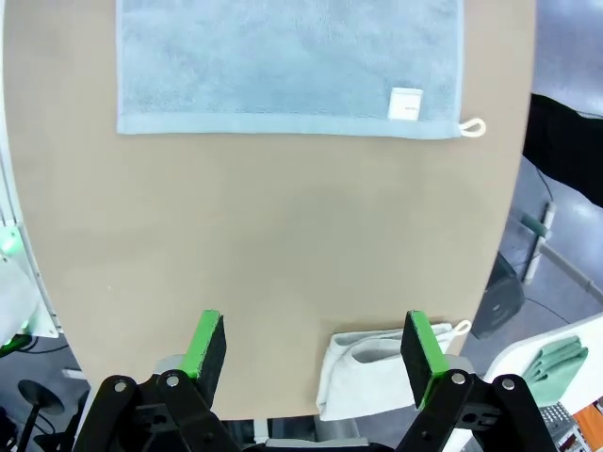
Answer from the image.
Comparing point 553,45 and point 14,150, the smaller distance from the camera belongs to point 14,150.
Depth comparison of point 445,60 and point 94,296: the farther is point 94,296.
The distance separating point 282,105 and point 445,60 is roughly 174 millimeters.
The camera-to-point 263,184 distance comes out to 330 millimeters.
